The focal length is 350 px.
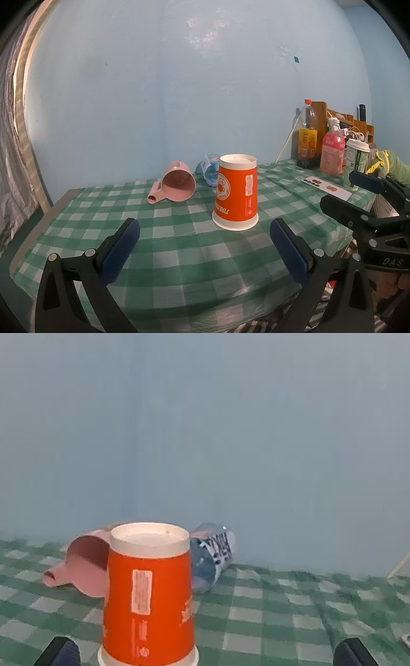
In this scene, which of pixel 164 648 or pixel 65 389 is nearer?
pixel 164 648

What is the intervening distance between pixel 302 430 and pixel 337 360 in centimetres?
12.2

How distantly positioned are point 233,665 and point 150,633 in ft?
0.28

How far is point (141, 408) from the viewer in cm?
51.0

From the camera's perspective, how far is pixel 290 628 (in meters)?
0.34

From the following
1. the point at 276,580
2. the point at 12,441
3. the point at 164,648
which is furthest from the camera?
the point at 12,441

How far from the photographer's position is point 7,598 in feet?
1.12

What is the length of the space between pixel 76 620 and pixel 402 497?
1.580 feet

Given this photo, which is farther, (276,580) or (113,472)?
(113,472)

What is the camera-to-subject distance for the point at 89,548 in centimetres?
40.2

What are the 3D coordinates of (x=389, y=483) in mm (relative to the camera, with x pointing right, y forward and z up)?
(280, 482, 32)

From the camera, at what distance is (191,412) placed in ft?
1.65

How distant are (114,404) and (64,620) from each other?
333 millimetres

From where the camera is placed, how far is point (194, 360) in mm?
491

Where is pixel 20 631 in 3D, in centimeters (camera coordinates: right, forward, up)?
(-17.8, 28.3, -12.0)

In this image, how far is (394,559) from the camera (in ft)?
1.63

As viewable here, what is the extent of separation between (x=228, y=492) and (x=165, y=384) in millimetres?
188

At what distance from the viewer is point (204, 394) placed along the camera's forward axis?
0.50 meters

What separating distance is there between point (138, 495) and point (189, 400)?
16.3cm

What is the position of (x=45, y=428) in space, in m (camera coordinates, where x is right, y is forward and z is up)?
(-0.263, 0.532, 0.124)

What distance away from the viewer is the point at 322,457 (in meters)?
0.49

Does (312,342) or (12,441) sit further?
(12,441)

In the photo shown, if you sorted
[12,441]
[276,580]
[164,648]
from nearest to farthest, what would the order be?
[164,648] < [276,580] < [12,441]
